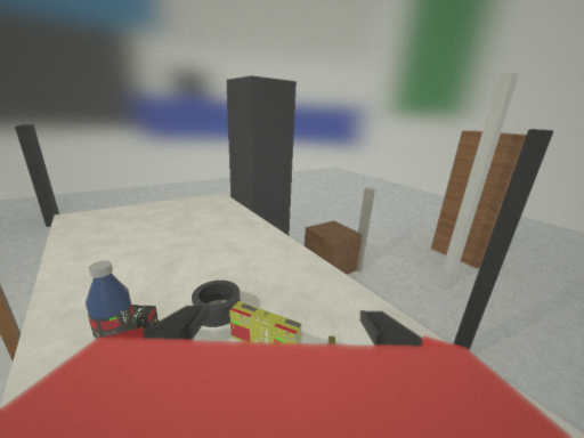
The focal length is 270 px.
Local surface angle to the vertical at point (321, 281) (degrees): 90
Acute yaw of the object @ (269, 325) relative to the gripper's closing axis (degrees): 23
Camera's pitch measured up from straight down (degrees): 68
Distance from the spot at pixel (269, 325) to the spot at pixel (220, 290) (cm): 20
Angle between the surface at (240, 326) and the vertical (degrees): 0
